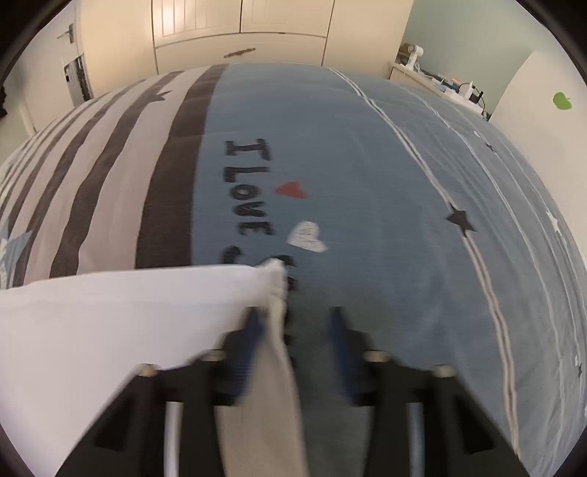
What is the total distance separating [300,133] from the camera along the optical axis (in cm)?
21.9

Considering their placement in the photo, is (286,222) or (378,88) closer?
(286,222)

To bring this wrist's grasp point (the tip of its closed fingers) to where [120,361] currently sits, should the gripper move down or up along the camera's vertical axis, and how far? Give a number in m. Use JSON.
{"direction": "down", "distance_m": 0.026}

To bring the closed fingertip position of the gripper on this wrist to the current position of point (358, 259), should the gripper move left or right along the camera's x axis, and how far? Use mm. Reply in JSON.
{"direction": "right", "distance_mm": 43}

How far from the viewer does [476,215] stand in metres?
0.202

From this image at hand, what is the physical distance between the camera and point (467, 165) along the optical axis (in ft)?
0.868

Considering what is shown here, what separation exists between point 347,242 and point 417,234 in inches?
2.69

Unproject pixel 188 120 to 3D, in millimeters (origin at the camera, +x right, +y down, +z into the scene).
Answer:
(-125, -158, 216)

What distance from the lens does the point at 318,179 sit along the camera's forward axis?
7.16 inches

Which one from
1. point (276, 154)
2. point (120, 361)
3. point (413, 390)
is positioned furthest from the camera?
point (276, 154)

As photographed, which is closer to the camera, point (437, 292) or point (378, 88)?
point (437, 292)

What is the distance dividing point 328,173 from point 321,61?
99.3 cm

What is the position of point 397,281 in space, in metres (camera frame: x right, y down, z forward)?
(0.072, 0.019, 0.144)

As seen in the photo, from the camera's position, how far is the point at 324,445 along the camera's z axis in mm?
87

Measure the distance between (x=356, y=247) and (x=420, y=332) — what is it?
75 millimetres

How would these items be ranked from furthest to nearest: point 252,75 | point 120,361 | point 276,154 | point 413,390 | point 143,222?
point 252,75 → point 276,154 → point 143,222 → point 120,361 → point 413,390

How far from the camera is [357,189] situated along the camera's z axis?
0.183 metres

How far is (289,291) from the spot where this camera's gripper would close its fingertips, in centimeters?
1.5

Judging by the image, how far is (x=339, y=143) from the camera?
0.219 meters

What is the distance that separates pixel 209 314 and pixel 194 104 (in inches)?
11.11

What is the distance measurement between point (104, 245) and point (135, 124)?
0.642ft

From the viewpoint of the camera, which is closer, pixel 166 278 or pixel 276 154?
pixel 166 278

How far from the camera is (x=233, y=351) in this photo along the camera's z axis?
7.9 cm

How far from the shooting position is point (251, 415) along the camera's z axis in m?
0.092

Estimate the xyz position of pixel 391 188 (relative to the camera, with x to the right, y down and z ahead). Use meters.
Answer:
(0.092, -0.060, 0.193)

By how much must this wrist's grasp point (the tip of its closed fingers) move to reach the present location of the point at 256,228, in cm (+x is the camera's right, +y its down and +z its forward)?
(-2.5, -5.3, 1.9)

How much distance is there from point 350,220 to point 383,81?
1.765ft
